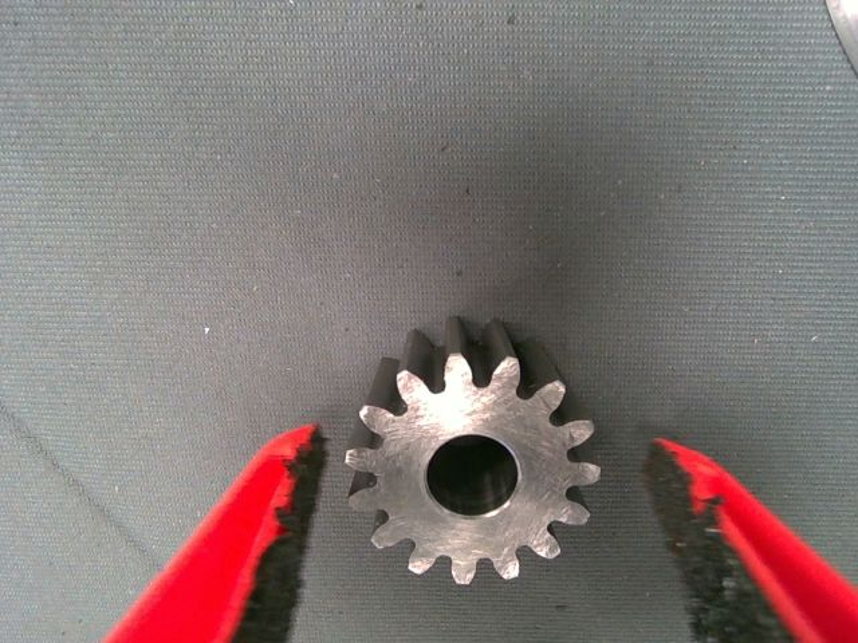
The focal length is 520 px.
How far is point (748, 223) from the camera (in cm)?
9.9
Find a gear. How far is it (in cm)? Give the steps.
Location: (472, 472)
Opposite edges: (363, 422), (592, 482)
Apparent span = √((592 - 363)² + (482 - 422)²) = 237 px
True span ≈ 3.9 cm
Distance from the camera = focal length · true span / apparent span = 520 · 3.9 / 237 = 8.6 cm
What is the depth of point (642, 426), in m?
0.11
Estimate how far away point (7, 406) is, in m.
0.11
